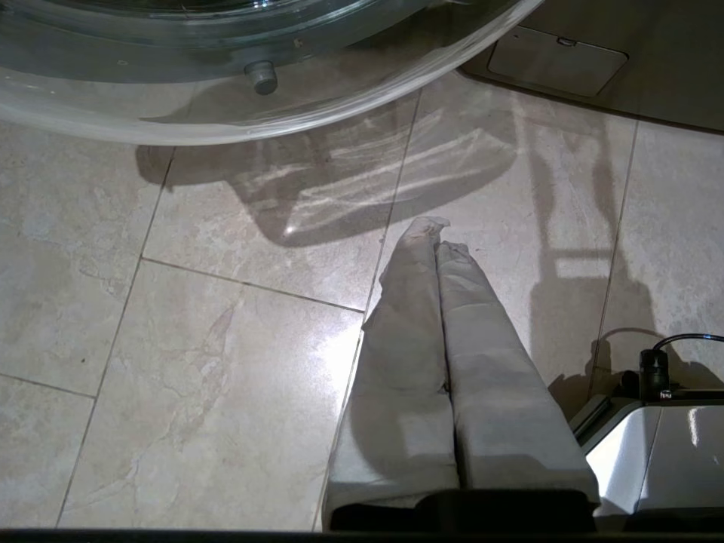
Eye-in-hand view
What's the distance from my viewpoint to the point at (274, 342)? No need to be exact.
Roughly 0.72 m.
Determine whether the floor seen at (132, 340) is positioned at a distance of less than 1.3 m from the camera. True or false?
true
Estimate the distance between the camera and the point at (66, 514). No need to be exact.
0.70 m, roughly.
How far is the point at (609, 79) from where the picture was taken? No need to be exact.
The depth is 0.66 m.
Camera-to-point at (0, 238) range? No need to be exact.
Somewhere near 0.76 m.
